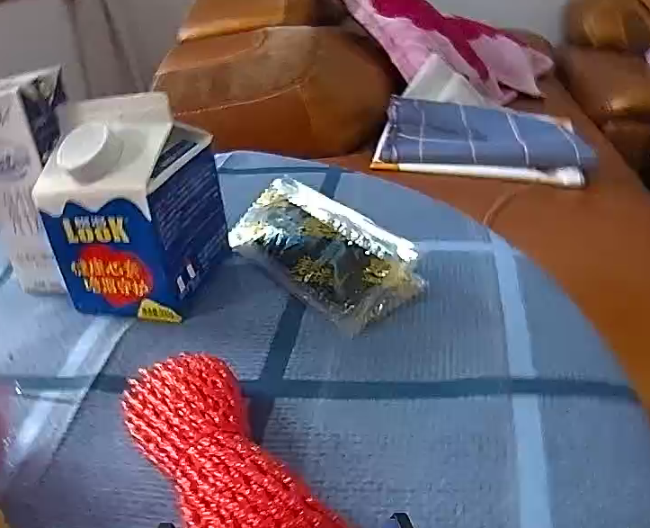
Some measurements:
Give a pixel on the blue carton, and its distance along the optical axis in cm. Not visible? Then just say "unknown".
x=129, y=236, 25.4 cm
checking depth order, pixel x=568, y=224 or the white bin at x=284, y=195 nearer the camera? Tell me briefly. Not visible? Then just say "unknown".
unknown
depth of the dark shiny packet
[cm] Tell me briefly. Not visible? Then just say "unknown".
The camera is 28.3 cm from the dark shiny packet.
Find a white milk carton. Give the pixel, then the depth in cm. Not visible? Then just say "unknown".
x=4, y=163, 26.4 cm
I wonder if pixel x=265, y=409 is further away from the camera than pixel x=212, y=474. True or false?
True.
